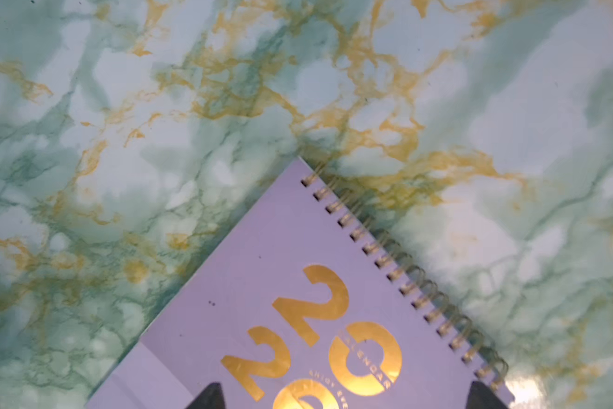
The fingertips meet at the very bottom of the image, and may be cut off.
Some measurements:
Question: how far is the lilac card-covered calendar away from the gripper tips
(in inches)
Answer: 2.8 inches

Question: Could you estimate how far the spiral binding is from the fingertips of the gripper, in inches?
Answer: 3.3 inches

